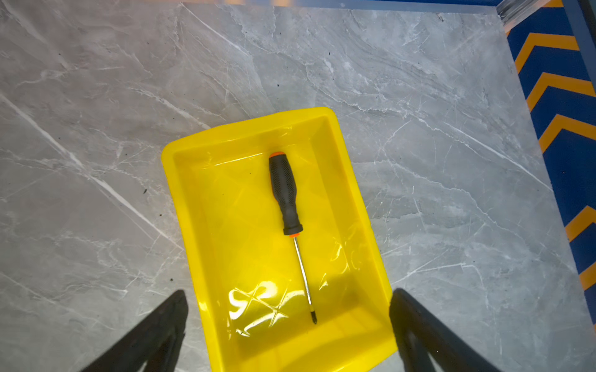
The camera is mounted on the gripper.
| distance, fingertips to the screwdriver | 16.1 centimetres |
| hand-frame displacement to the yellow bin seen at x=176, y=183 | Left: 10.7 centimetres / up: 0.2 centimetres / forward: 10.8 centimetres |
